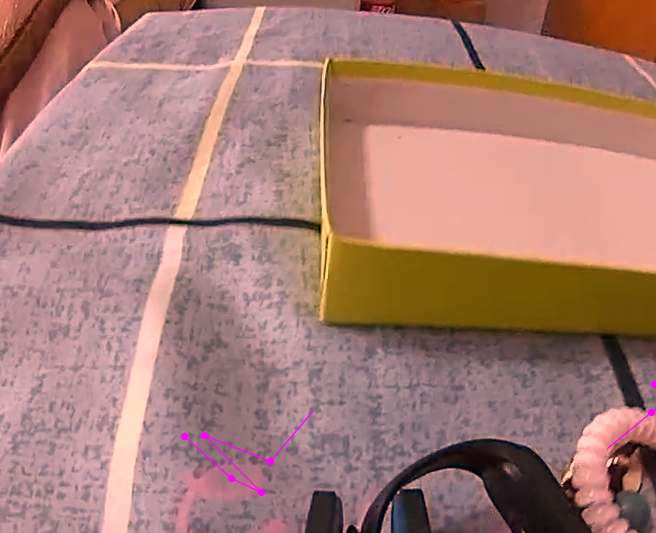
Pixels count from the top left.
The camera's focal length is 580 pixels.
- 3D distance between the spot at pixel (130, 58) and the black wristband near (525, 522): 354 millimeters
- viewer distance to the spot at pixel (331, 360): 176 millimeters
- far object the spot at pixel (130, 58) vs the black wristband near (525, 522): the spot at pixel (130, 58)
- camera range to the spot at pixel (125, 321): 179 millimeters
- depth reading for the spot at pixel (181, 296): 190 millimeters
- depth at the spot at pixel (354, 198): 237 millimeters
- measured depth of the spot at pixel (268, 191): 239 millimeters
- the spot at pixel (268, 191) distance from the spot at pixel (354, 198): 36 millimeters
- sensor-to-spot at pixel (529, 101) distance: 286 millimeters
